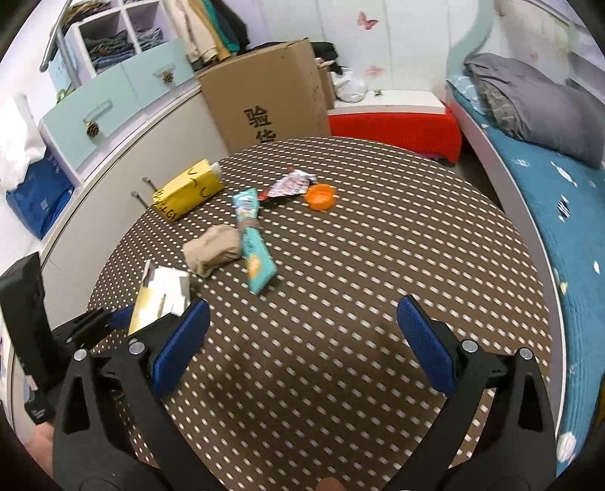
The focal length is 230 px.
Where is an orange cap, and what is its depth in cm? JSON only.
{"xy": [320, 197], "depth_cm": 23.5}
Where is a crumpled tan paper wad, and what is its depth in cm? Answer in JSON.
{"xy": [214, 254], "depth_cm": 20.5}
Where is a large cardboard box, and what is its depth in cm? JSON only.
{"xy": [269, 98], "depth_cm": 81.5}
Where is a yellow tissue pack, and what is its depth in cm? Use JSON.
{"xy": [187, 193], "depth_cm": 27.1}
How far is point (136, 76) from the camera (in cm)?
56.7
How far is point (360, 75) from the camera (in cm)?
121.6
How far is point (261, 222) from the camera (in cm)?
24.7
